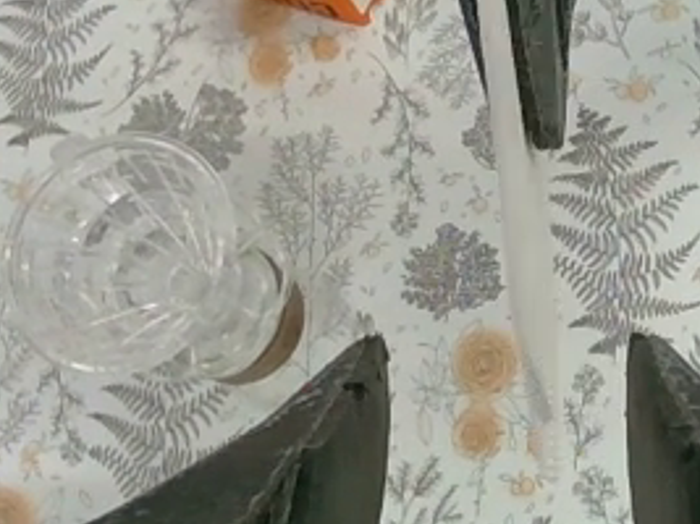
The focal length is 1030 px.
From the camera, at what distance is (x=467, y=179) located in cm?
63.8

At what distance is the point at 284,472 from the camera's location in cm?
9.6

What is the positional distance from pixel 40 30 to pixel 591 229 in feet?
1.364

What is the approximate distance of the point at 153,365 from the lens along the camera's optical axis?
439 millimetres

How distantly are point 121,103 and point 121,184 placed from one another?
0.883ft

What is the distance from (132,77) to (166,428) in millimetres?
241

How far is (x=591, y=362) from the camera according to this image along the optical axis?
589 mm

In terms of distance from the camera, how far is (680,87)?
0.612m

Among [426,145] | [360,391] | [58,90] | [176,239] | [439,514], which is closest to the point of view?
[360,391]

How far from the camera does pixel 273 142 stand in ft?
2.242

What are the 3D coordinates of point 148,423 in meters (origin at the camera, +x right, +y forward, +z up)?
(-0.121, 0.660, -0.098)

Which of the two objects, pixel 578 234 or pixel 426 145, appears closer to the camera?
pixel 578 234

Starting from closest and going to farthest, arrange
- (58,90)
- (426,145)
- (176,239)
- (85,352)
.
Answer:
1. (85,352)
2. (176,239)
3. (426,145)
4. (58,90)

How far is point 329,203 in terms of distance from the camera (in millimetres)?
662

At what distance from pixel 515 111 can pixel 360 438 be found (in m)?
0.079

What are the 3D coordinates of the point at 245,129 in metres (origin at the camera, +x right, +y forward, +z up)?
(-0.067, 0.692, 0.087)

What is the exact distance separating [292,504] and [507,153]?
103 millimetres

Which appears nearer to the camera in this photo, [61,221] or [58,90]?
[61,221]

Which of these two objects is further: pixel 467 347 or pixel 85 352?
pixel 467 347

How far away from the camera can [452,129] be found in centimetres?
64.9

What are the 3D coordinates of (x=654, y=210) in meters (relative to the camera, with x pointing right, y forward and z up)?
(0.182, 0.599, 0.031)

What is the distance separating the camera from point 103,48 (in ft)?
2.426
